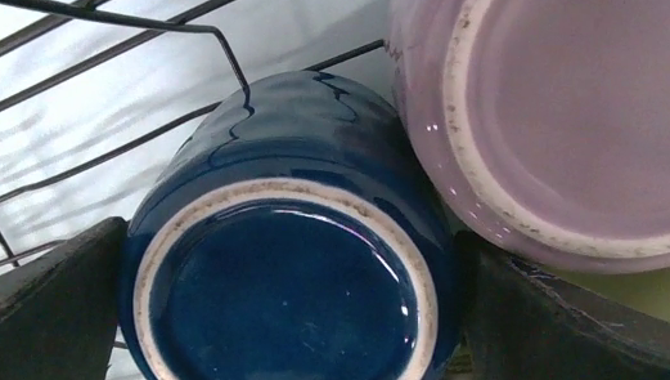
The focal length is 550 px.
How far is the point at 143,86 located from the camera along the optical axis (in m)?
0.23

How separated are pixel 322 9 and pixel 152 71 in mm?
76

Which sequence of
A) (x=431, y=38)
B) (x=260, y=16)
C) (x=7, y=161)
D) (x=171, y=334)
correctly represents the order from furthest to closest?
1. (x=7, y=161)
2. (x=260, y=16)
3. (x=171, y=334)
4. (x=431, y=38)

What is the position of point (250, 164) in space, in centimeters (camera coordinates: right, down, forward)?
(-1.8, -0.5, 11.5)

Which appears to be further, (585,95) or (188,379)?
(188,379)

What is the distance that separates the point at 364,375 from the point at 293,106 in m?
0.07

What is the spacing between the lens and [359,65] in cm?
21.7

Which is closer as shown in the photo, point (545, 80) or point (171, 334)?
point (545, 80)

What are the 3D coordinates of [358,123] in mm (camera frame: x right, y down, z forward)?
(6, -17, 145)

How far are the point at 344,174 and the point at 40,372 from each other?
6.8cm

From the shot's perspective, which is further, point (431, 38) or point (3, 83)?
point (3, 83)

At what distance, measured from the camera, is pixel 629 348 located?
78 millimetres

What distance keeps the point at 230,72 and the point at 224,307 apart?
0.12 m

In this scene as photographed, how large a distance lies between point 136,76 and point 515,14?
0.564 ft

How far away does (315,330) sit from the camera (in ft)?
0.41

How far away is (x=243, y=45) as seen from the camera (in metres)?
0.22

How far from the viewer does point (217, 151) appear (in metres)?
0.12

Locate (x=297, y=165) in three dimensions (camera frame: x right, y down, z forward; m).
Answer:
(-0.008, -0.005, 0.115)

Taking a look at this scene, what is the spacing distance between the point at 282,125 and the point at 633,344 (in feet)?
0.27

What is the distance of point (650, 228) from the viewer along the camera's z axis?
11.3 cm

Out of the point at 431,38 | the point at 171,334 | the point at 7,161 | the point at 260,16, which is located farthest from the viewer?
the point at 7,161

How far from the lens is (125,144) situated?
0.779 ft

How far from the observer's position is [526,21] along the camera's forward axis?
10.3 centimetres
